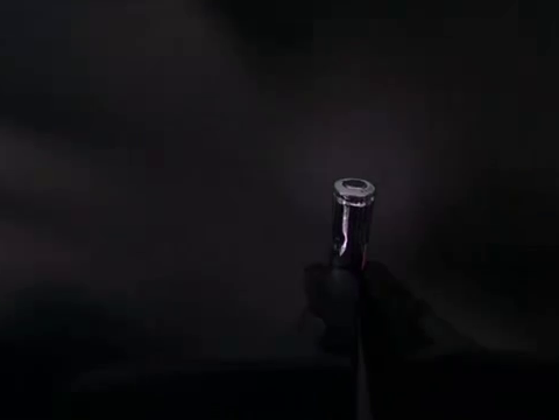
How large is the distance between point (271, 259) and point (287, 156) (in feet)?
0.166

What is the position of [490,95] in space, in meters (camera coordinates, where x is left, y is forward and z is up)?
(-0.082, 0.138, 0.044)

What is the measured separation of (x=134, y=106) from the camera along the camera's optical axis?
0.763ft

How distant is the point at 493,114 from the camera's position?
5.43 inches

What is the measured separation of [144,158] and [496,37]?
189 mm

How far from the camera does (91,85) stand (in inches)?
9.89

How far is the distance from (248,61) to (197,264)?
4.32 inches

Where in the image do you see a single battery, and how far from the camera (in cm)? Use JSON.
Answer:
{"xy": [351, 222], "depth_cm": 9.1}

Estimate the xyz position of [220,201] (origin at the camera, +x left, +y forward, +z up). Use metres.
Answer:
(0.030, 0.203, 0.005)

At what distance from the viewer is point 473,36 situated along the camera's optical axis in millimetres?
141

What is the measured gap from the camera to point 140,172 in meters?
0.231

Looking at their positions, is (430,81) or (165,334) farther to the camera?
(165,334)

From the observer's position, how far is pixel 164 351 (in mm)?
225

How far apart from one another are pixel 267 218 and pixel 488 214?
0.100 metres

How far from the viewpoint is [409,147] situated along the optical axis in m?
0.154

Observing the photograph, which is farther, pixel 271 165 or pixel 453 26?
pixel 271 165

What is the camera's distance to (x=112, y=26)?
0.241m
